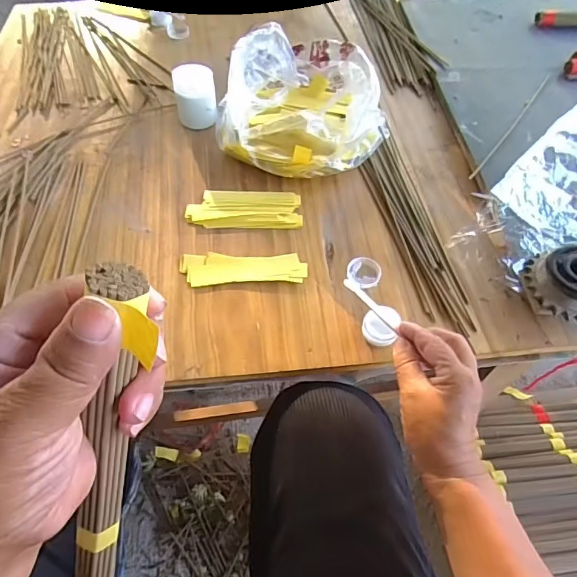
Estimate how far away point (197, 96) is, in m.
0.60
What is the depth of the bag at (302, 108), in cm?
59.9
